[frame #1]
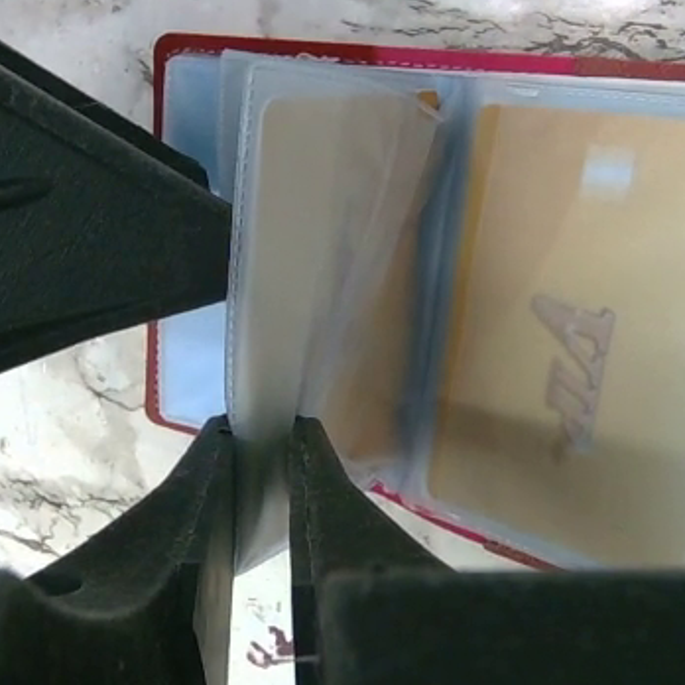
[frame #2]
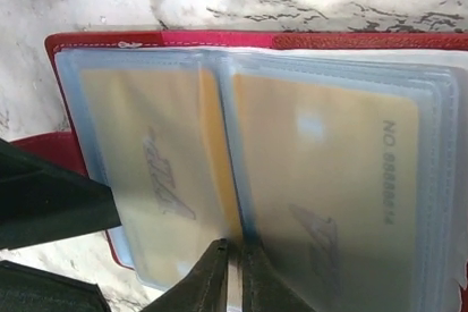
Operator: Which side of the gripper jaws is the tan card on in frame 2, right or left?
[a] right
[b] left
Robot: a
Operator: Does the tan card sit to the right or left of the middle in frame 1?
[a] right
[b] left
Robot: a
